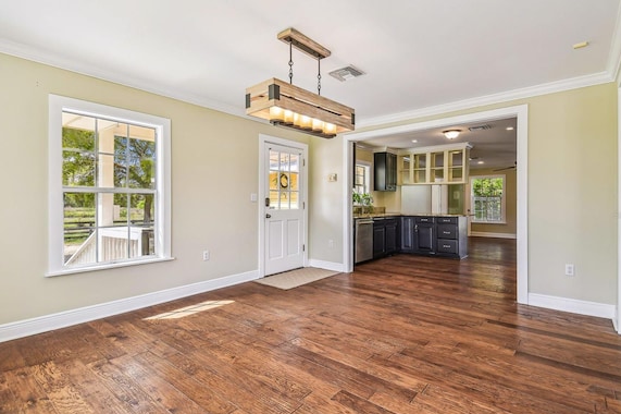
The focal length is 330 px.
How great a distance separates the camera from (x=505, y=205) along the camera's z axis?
10.9 meters

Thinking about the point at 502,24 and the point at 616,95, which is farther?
the point at 616,95

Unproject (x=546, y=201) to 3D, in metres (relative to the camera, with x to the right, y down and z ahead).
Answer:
(2.55, -0.06, 3.64)

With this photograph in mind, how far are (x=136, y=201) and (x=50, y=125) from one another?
1.04 meters

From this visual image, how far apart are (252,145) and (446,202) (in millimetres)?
5322

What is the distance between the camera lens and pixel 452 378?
2119mm

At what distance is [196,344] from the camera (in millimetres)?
2616

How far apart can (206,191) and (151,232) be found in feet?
2.68

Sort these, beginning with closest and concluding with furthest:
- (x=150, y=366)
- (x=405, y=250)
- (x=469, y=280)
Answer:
(x=150, y=366) → (x=469, y=280) → (x=405, y=250)

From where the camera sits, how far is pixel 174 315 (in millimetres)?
3316

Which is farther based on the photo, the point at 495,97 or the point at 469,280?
the point at 469,280

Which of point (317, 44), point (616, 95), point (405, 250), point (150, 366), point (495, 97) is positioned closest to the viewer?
point (150, 366)

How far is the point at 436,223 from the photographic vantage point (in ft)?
23.2

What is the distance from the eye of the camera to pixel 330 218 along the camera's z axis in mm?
5582

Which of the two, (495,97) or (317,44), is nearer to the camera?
(317,44)

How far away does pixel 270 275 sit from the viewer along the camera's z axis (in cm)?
505

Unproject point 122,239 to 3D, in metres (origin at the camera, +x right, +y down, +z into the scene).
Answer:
(-2.03, 0.35, 3.53)

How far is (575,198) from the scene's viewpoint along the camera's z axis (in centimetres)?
348

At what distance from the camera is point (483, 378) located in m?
2.12

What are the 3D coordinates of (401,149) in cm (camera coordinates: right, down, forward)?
(217, -135, 797)

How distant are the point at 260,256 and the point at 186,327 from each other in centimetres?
201

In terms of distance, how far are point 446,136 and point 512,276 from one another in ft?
8.79

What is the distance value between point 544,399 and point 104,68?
430 cm
